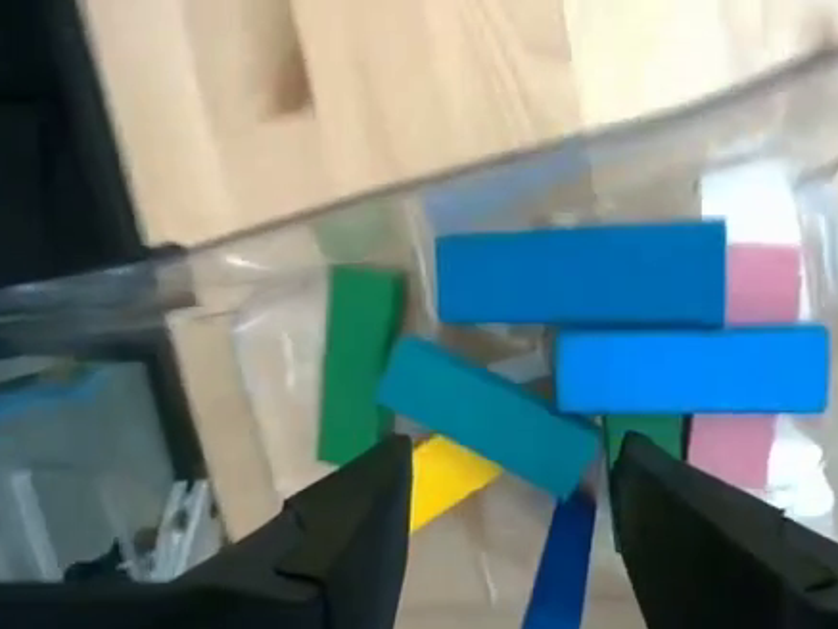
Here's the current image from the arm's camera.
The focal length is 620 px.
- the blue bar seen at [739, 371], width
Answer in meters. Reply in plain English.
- The true width of the blue bar seen at [739, 371] is 0.024 meters.
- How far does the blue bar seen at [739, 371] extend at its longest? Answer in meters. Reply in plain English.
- Measured along its longest side, the blue bar seen at [739, 371] is about 0.076 meters.
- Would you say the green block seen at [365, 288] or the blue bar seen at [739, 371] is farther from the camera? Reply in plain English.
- In this photo, of the green block seen at [365, 288] and the blue bar seen at [739, 371], the more distant one is the green block.
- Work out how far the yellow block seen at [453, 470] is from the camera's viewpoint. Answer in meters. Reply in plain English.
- The yellow block seen at [453, 470] appears at a camera distance of 0.222 meters.
